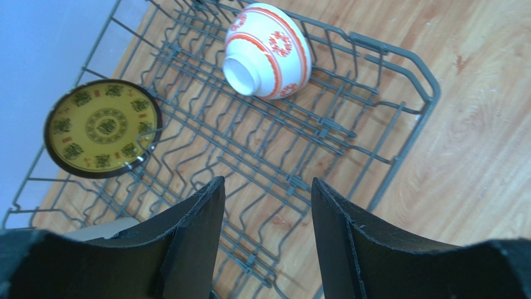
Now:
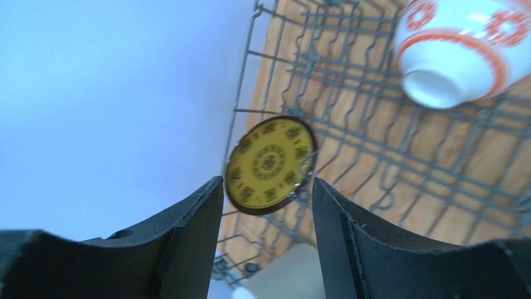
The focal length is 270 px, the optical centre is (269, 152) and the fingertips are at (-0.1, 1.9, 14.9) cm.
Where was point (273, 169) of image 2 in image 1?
[110, 134]
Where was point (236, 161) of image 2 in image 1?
[67, 111]
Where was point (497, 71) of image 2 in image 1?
[275, 72]
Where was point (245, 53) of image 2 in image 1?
[108, 19]
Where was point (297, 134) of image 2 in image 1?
[143, 108]
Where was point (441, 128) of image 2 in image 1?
[255, 122]
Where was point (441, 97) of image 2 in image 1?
[245, 85]
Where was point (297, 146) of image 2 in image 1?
[142, 120]
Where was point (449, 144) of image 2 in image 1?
[258, 135]
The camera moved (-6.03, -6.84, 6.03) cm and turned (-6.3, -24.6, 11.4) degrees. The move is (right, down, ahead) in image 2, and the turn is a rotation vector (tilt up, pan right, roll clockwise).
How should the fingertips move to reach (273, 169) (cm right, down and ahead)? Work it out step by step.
Same point in image 1: (110, 134)
Lens distortion: small
With the camera's turn undone = (110, 134) rotated by (6.3, 24.6, -11.4) degrees = (237, 125)
Shift in y = 125 - 169 = -44 px
Pixels from centre = 125 - 152 = -27 px
Depth = (focal length · move down - pixels from centre · move ahead) / shift = (270 · (-6.84) - (-27) · 6.03) / (-44) = (-1846.8 - (-162.81)) / (-44) = -1683.99 / (-44) = 38.3 cm
Right of the camera = (x - centre x) · depth / focal length = (273 - 269) · 38.3 / 270 = 0.6 cm
Down from the camera = (y - centre y) · depth / focal length = (169 - 152) · 38.3 / 270 = 2.4 cm
From the fingertips = (right, down, depth) - fingertips = (0.6, 2.4, 38.3) - (-0.1, 1.9, 14.9) = (0.7, 0.5, 23.4) cm
Is that point where the fingertips would close? no
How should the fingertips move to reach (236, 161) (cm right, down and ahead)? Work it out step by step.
Same point in image 1: (67, 111)
Lens distortion: small
With the camera's turn undone = (67, 111) rotated by (6.3, 24.6, -11.4) degrees = (203, 114)
Shift in y = 114 - 161 = -47 px
Pixels from centre = 114 - 152 = -38 px
Depth = (focal length · move down - pixels from centre · move ahead) / shift = (270 · (-6.84) - (-38) · 6.03) / (-47) = (-1846.8 - (-229.14)) / (-47) = -1617.66 / (-47) = 34.4 cm
Right of the camera = (x - centre x) · depth / focal length = (236 - 269) · 34.4 / 270 = -4.2 cm
Down from the camera = (y - centre y) · depth / focal length = (161 - 152) · 34.4 / 270 = 1.1 cm
From the fingertips = (right, down, depth) - fingertips = (-4.2, 1.1, 34.4) - (-0.1, 1.9, 14.9) = (-4.1, -0.8, 19.5) cm
Is that point where the fingertips would close? no
